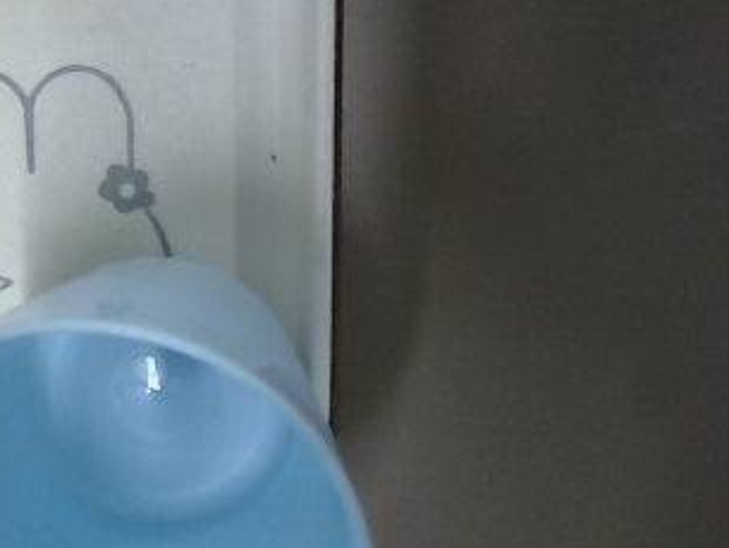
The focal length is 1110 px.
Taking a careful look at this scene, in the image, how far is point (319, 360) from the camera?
0.217 m

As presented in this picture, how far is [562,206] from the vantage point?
8.73 inches

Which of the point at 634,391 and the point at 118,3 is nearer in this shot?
the point at 118,3

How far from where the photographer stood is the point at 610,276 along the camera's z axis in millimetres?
226

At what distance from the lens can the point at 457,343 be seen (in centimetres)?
22.7

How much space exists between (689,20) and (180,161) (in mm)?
101

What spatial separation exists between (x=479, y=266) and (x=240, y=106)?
0.188 feet

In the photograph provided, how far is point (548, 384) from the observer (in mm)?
230

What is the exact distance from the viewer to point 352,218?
220mm

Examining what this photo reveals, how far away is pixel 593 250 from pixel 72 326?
0.121 m

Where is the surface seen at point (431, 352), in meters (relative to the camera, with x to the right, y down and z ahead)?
(0.013, 0.016, 0.228)

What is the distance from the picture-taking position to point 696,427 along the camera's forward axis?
0.234 meters

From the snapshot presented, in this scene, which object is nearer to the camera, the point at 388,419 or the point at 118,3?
the point at 118,3

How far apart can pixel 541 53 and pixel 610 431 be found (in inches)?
3.11

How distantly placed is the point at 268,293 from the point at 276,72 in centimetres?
4.3

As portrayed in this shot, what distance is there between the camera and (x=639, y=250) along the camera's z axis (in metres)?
0.225

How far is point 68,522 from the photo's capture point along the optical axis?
0.209 metres

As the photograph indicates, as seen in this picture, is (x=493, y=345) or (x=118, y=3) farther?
(x=493, y=345)

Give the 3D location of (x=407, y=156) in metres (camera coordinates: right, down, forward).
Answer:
(0.008, -0.023, 0.218)

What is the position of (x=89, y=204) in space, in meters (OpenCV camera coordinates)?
(-0.054, -0.014, 0.214)

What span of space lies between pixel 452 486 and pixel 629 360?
0.045m
